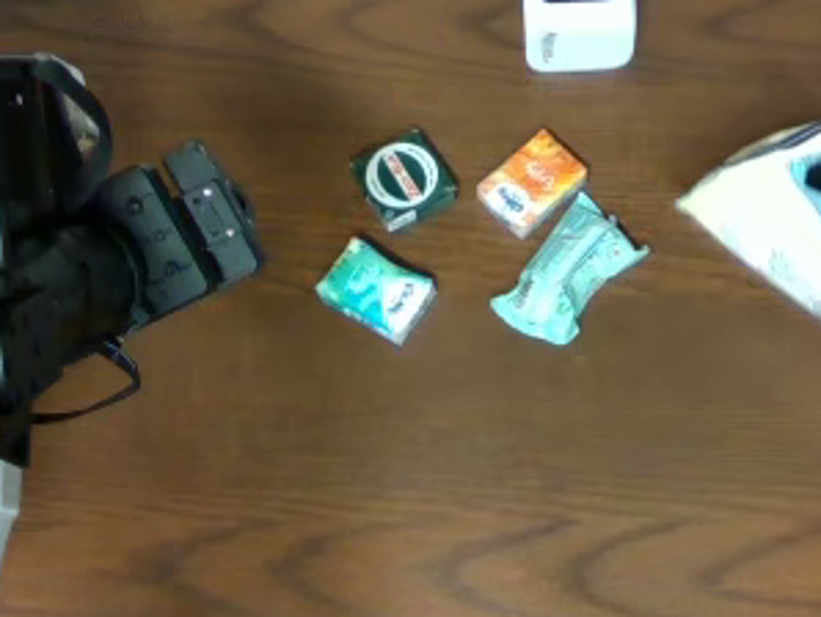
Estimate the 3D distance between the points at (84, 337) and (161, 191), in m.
0.08
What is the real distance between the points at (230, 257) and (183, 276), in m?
0.03
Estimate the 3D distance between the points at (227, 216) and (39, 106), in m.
0.12
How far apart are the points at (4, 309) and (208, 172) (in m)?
0.18
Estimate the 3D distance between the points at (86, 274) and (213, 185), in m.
0.08
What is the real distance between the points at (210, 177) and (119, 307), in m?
0.08
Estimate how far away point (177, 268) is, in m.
0.58
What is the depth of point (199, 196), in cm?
58.8
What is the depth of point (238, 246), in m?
0.59
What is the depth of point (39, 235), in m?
0.53
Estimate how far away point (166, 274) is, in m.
0.58
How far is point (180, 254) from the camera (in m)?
0.57
